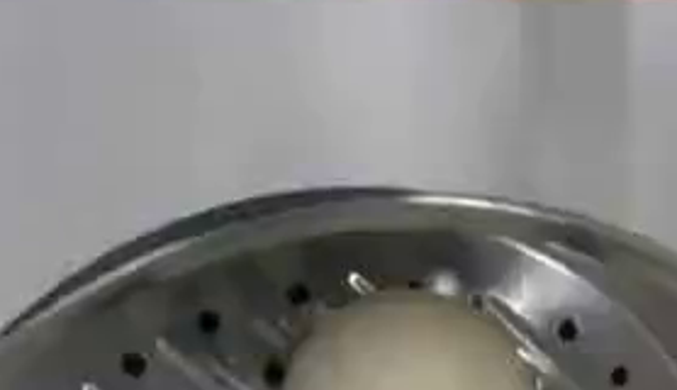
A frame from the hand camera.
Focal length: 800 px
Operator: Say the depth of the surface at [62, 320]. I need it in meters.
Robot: Close to 0.162 m.
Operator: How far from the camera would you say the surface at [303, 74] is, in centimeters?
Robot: Approximately 39.3 cm.
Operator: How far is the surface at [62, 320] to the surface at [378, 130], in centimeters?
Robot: Estimated: 25.5 cm.
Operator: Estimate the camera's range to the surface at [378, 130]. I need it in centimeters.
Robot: Maybe 39.9 cm.
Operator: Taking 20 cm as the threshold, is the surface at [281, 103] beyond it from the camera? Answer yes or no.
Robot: Yes
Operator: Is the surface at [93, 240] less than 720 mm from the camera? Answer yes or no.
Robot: Yes
